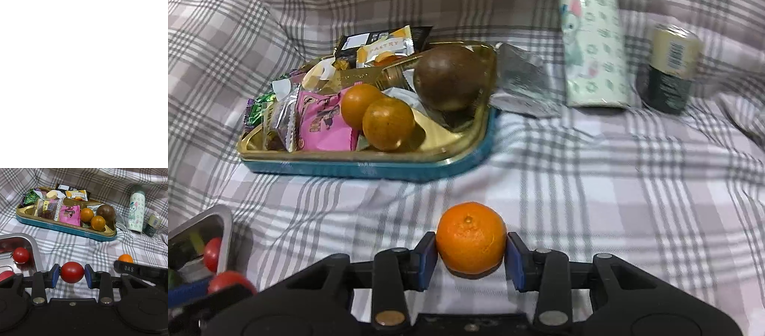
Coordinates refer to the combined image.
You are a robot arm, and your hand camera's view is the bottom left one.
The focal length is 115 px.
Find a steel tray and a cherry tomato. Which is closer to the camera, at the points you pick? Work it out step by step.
Steel tray: at (33, 241), depth ≈ 22.0 cm
Cherry tomato: at (72, 272), depth ≈ 13.6 cm
Comparison: 13.6 < 22.0
Closer to the camera: cherry tomato
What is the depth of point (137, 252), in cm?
31.6
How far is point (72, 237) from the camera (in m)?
0.289
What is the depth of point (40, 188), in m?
0.398
